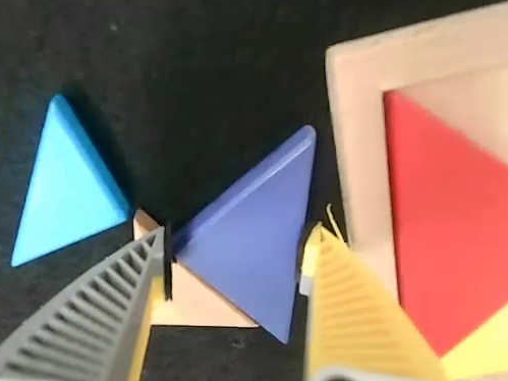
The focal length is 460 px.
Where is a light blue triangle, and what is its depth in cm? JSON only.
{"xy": [67, 185], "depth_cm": 10.9}
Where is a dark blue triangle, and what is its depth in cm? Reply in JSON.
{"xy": [251, 237], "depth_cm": 11.8}
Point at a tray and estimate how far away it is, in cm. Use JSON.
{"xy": [358, 158], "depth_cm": 11.1}
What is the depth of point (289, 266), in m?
0.122
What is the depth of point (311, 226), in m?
0.119
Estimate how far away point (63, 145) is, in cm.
10.5
